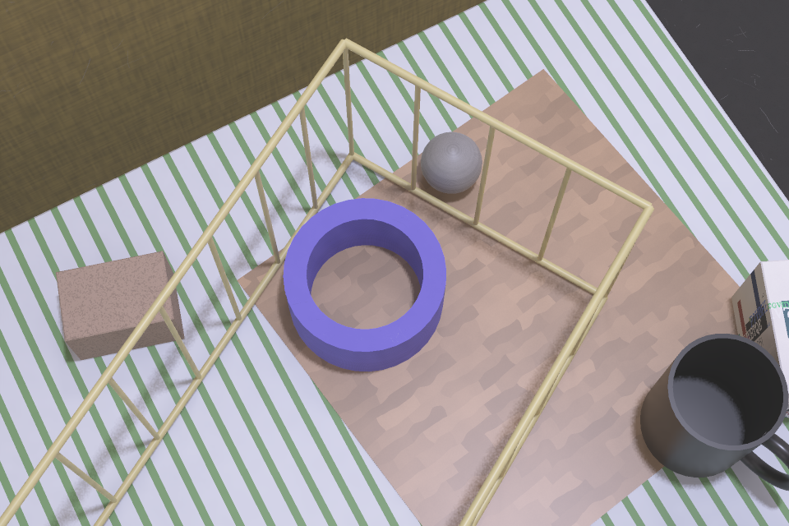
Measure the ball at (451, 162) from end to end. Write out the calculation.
Physical size ≈ 4.2 cm
Endpoints: (451, 132), (451, 193)
Apparent size = 193 - 132 = 61 px
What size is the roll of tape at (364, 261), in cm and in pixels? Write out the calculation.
Physical size ≈ 11.4 cm
Endpoints: (364, 198), (364, 371)
Apparent size = 371 - 198 = 173 px
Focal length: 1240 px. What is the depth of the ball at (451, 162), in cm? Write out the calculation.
Distance from the camera = focal length · physical size / apparent size = 1240 · 4.2 / 61 = 85.4 cm
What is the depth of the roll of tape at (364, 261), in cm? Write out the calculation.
Distance from the camera = focal length · physical size / apparent size = 1240 · 11.4 / 173 = 81.7 cm
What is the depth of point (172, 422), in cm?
81.4
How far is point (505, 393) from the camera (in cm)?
82.6
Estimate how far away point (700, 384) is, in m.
0.82
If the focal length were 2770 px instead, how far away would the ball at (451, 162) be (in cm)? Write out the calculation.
Distance from the camera = focal length · physical size / apparent size = 2770 · 4.2 / 61 = 190.7 cm
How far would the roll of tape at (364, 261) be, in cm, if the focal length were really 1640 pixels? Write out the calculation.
Distance from the camera = focal length · physical size / apparent size = 1640 · 11.4 / 173 = 108.1 cm
